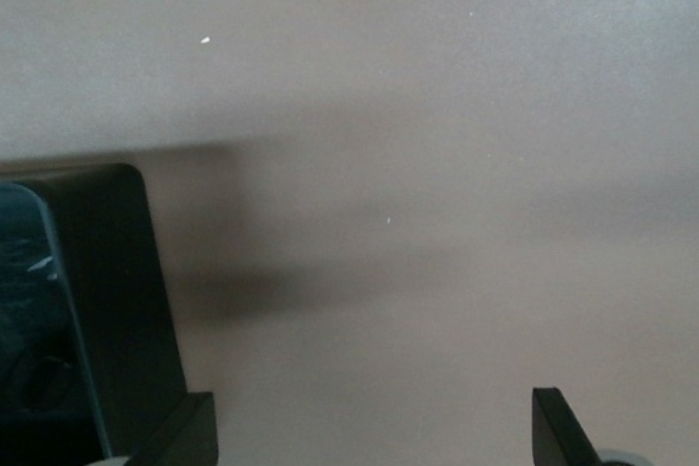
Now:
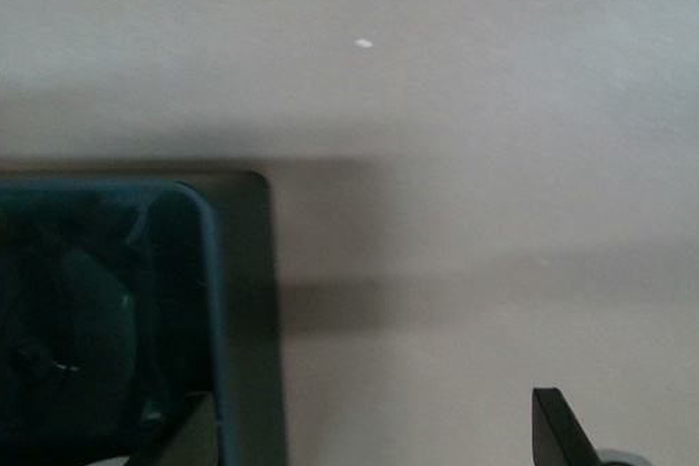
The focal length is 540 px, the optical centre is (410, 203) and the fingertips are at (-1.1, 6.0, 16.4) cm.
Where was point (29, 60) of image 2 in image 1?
out of view
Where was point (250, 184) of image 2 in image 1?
[121, 176]
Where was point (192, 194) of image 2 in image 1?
[29, 192]
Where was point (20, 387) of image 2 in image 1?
out of view
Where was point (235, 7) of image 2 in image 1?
[85, 16]
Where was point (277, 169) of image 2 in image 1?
[146, 159]
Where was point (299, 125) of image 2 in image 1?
[161, 118]
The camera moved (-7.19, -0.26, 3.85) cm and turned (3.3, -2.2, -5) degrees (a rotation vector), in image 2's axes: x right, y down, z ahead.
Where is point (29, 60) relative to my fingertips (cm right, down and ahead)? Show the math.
In image 1: out of view, so can't triangulate
Estimated depth: about 28.3 cm
Right of the camera: about -20.2 cm
Down from the camera: about -7.6 cm
Offset = (right, down, depth) - fingertips = (-20.2, -7.6, 28.3) - (-1.1, 6.0, 16.4) = (-19.1, -13.6, 11.9) cm
Between the fingers? no
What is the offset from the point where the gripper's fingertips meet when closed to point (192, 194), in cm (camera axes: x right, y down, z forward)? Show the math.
In image 1: (29, 192)
Lens distortion: small
Corrected for the turn = (29, 192) rotated by (-3.3, 2.2, 5) degrees = (61, 192)
Shift in x = 61 - 192 = -131 px
Pixels from centre = 61 - 410 = -349 px
Depth = (focal length * move right - pixels from centre * move ahead) / shift = (540 * (-7.19) - (-349) * 3.85) / (-131) = (-3882.6 - (-1343.65)) / (-131) = -2538.95 / (-131) = 19.4 cm
Right of the camera = (x - centre x) * depth / focal length = (192 - 410) * 19.4 / 540 = -7.8 cm
Down from the camera = (y - centre y) * depth / focal length = (194 - 203) * 19.4 / 540 = -0.3 cm
Offset = (right, down, depth) - fingertips = (-7.8, -0.3, 19.4) - (-1.1, 6.0, 16.4) = (-6.7, -6.3, 3.0) cm
Between the fingers? no
